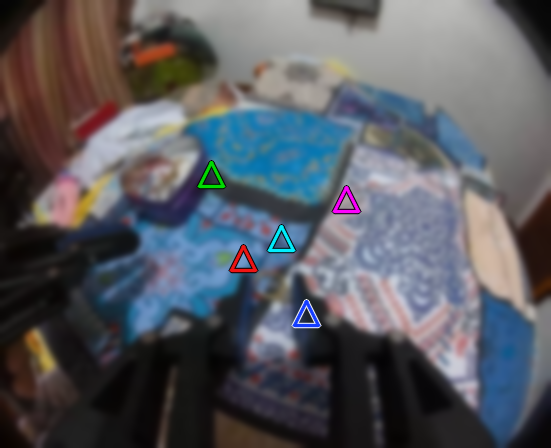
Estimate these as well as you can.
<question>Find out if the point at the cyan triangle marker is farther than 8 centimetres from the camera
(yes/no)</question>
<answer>yes</answer>
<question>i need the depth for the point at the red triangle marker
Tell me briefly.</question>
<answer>16.6 centimetres or so.</answer>
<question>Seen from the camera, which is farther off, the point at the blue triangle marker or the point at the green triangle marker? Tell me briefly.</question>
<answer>That's the point at the green triangle marker.</answer>
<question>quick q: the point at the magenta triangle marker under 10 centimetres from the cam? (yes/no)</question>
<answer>no</answer>
